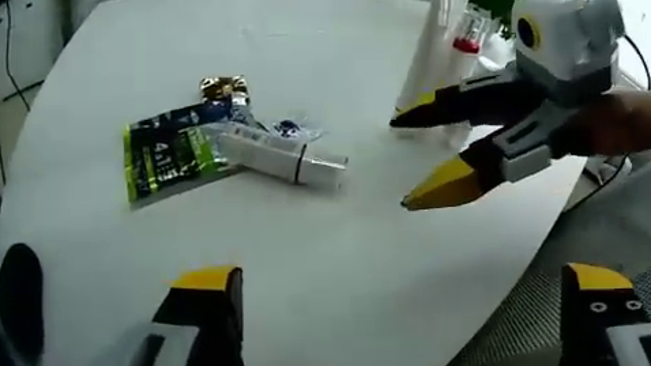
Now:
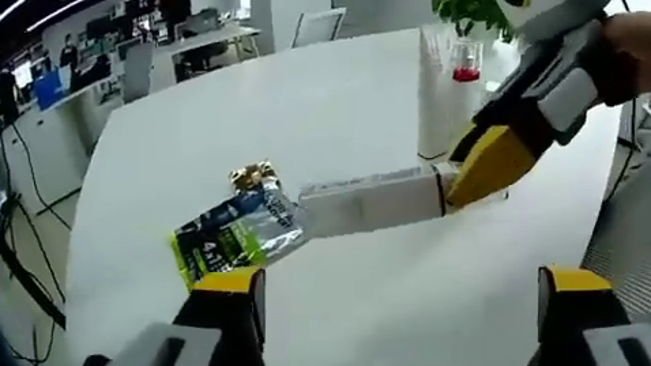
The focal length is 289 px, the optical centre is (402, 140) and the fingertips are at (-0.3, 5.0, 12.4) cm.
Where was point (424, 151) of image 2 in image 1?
[402, 105]
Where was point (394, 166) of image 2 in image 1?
[368, 115]
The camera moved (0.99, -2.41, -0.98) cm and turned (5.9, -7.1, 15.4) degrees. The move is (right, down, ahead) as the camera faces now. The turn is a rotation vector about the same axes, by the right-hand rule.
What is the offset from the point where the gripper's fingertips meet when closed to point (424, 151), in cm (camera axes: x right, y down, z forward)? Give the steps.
Match in image 1: (402, 105)
Lens distortion: small
With the camera's turn undone = (402, 105) rotated by (-5.9, 7.1, -15.4) degrees = (432, 131)
Parallax in y = 131 - 151 = -20 px
Pixels from centre = 131 - 140 = -9 px
Depth = (focal length × move down - pixels from centre × move ahead) / parallax = (289 × (-2.41) - (-9) × (-0.98)) / (-20) = (-696.49 - 8.82) / (-20) = -705.31 / (-20) = 35.3 cm
Right of the camera = (x - centre x) × depth / focal length = (424 - 402) × 35.3 / 289 = 2.7 cm
Down from the camera = (y - centre y) × depth / focal length = (151 - 140) × 35.3 / 289 = 1.3 cm
From the fingertips = (right, down, depth) - fingertips = (2.7, 1.3, 35.3) - (-0.3, 5.0, 12.4) = (3.0, -3.7, 22.9) cm
Between the fingers? no
